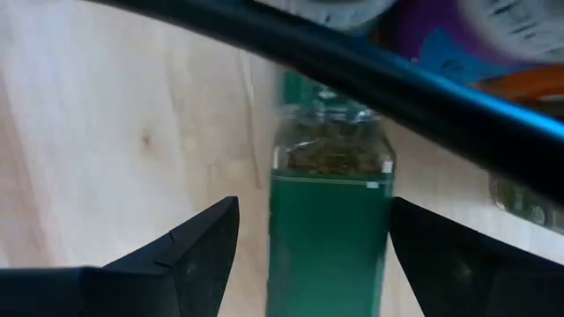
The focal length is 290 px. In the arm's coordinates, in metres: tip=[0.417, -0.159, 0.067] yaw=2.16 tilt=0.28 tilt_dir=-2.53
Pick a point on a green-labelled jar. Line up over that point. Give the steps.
Green-labelled jar: at (330, 221)
Where the gripper would land: (313, 207)
Error right in the image ~ 0.006 m
Error up in the image ~ -0.003 m
Image right, in the arm's axes = (cos(yaw), sin(yaw)) = (cos(2.16), sin(2.16)) = (-0.556, 0.831)
Image up, in the arm's axes = (-sin(yaw), cos(yaw)) = (-0.831, -0.556)
Move = error right * image right + error up * image up = 0.006 * (-0.556, 0.831) + (-0.003) * (-0.831, -0.556) = (-0.001, 0.007) m
Goal = tip + move = (0.417, -0.159) + (-0.001, 0.007) = (0.416, -0.152) m
Distance to move = sqrt((-0.001)**2 + 0.007**2) = 0.007 m
Already lined up (within 0.02 m)? 0.007 < 0.02, so yes
